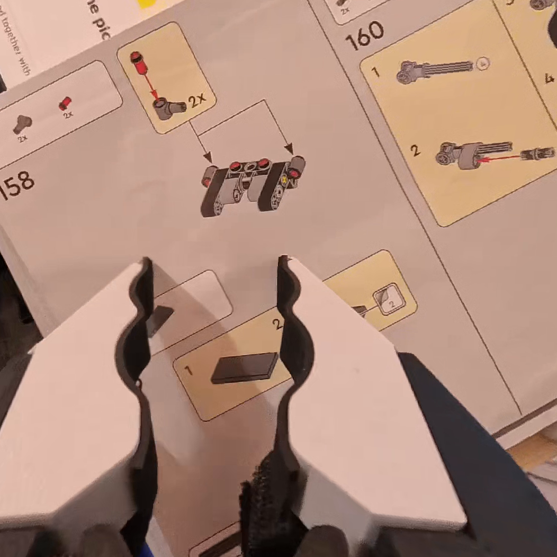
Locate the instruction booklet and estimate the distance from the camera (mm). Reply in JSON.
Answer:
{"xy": [423, 185], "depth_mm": 163}

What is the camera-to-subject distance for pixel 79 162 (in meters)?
0.140

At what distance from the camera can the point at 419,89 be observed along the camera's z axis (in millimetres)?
164

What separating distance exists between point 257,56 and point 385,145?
55mm

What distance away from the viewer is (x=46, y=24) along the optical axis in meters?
0.151

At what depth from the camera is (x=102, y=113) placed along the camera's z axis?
14.4 centimetres

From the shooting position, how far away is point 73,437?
6.7 cm

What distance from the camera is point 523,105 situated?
0.166 metres

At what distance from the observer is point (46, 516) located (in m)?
0.055

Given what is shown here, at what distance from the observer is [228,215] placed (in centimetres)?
15.0

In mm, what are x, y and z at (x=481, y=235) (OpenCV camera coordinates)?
(68, -14, 164)

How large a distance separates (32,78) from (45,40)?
2.1cm

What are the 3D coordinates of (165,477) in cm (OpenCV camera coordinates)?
(-4.0, 6.9, 13.9)
